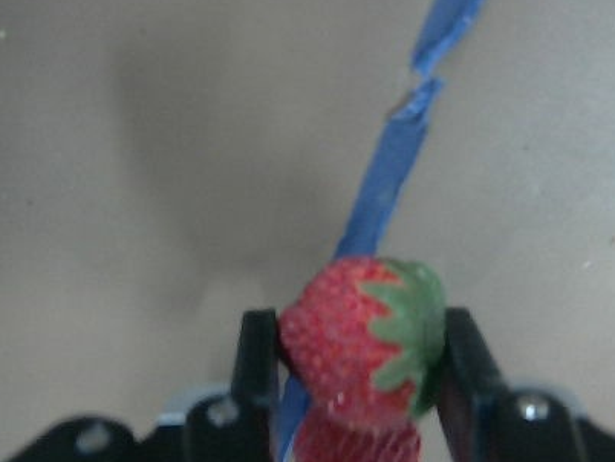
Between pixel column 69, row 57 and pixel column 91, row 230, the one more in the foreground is pixel column 69, row 57.
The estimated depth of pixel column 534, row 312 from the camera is 18.5 centimeters.
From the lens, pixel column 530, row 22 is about 13.6 centimeters away.
